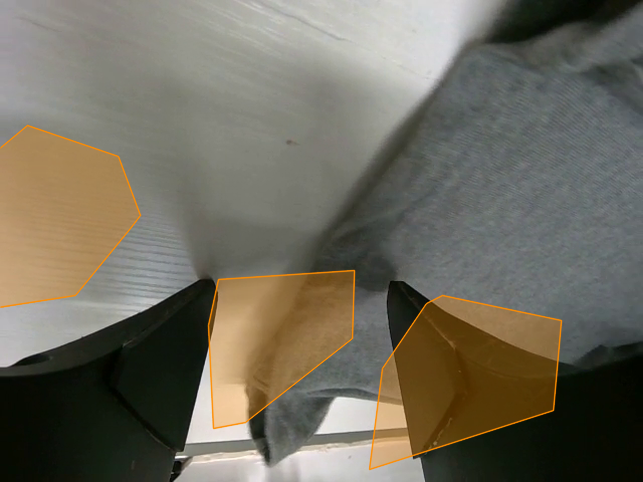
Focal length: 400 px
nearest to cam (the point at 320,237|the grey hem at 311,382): The point at 320,237.
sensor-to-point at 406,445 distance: 18.8 inches.
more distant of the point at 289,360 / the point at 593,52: The point at 289,360.
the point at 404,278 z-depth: 6.3 inches.
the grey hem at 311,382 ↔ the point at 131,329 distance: 4.9 inches.
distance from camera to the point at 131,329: 3.7 inches.
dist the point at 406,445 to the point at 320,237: 17.0 inches.
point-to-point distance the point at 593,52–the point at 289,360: 6.2 inches.
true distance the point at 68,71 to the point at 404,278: 5.0 inches.
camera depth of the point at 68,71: 3.2 inches.
